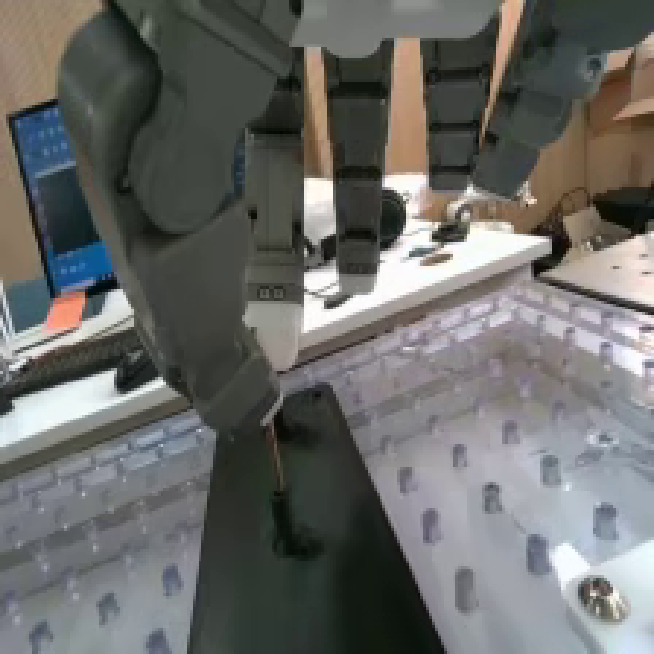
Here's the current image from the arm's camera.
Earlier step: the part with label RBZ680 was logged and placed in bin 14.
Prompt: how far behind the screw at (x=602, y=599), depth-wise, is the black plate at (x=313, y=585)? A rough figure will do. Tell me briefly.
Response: Just about 0.03 m.

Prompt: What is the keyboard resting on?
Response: The white desk

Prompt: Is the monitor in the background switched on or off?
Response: Switched on

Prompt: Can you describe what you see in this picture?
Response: A dark grey robotic hand pinches a thin copper-coloured shaft above a black plate on a clear, peg-covered surface, with a white desk holding a keyboard and a monitor behind it.

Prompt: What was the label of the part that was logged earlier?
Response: RBZ680

